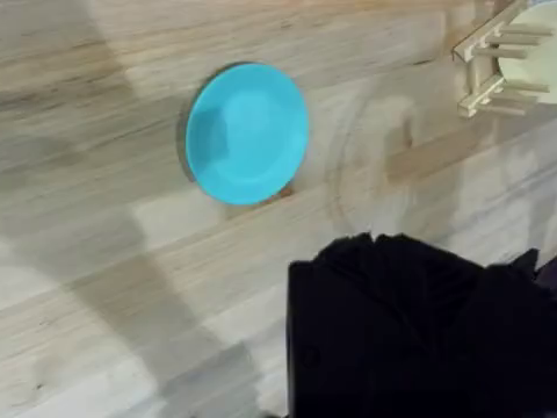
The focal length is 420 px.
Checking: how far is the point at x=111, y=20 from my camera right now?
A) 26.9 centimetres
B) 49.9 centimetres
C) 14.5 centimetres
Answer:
A
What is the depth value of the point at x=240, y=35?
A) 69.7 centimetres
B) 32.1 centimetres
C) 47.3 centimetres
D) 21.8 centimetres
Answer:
B
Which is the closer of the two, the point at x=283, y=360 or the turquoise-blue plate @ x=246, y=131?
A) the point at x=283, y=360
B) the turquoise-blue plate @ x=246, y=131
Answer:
B
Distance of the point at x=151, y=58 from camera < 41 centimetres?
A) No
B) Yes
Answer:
B
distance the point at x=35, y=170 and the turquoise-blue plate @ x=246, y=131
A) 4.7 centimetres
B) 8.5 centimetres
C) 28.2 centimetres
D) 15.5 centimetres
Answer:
D
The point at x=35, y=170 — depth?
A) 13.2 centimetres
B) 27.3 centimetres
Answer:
B
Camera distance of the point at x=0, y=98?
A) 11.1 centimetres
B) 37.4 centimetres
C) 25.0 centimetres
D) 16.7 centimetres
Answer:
C
